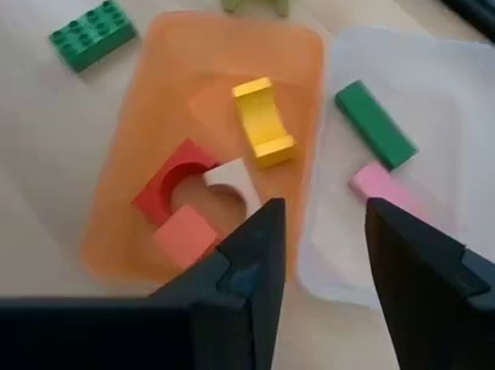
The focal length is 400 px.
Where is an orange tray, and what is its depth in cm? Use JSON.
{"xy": [134, 169], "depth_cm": 29.3}
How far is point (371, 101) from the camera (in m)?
0.32
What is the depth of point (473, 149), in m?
0.33
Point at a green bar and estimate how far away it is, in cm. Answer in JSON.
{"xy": [373, 124], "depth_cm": 31.8}
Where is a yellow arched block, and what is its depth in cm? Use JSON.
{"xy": [262, 121], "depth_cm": 30.7}
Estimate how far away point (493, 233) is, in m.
0.31
